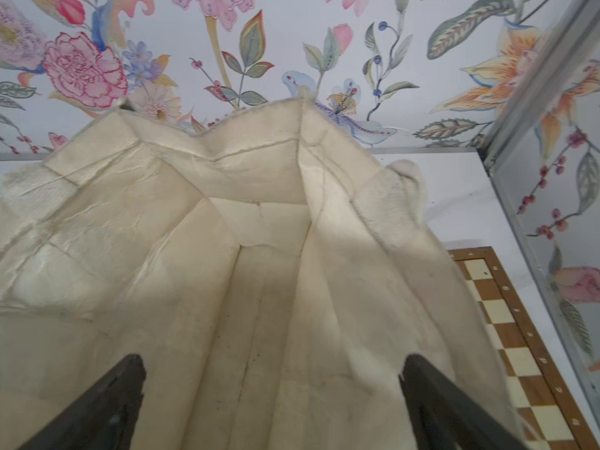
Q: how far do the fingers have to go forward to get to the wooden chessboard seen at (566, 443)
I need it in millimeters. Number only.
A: 87
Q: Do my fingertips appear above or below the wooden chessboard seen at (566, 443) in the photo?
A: above
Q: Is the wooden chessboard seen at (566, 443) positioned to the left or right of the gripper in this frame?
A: right
